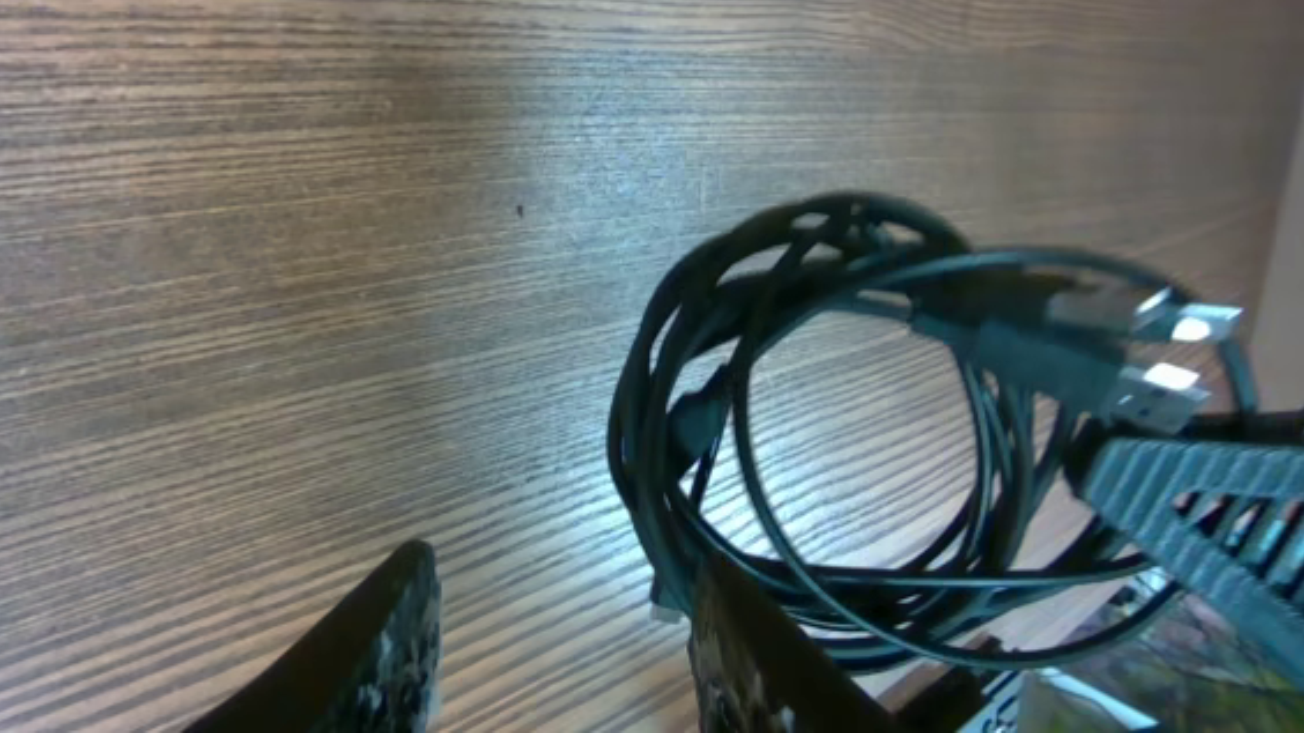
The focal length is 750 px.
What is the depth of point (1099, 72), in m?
0.390
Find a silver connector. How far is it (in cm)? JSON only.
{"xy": [1157, 398], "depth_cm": 14.0}
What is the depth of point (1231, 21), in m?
0.470
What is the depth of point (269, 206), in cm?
17.7
